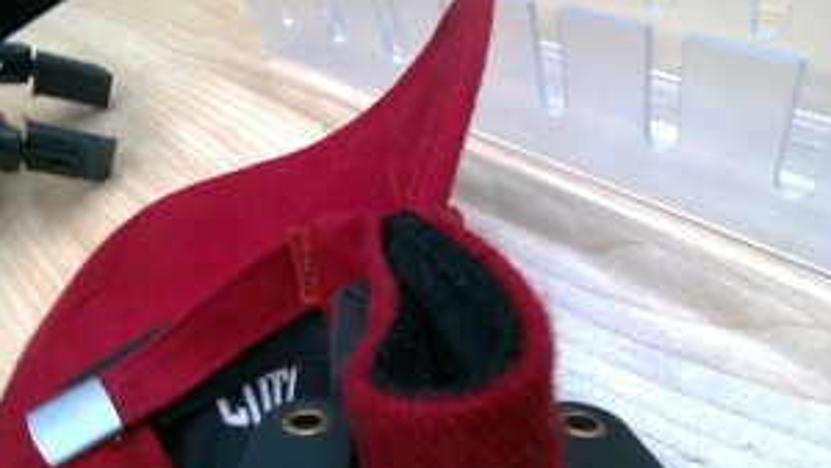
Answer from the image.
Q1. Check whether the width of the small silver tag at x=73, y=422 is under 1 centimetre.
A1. No.

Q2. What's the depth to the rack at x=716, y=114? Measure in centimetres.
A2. 16.6 centimetres.

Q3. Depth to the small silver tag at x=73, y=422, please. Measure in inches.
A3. 7.5 inches.

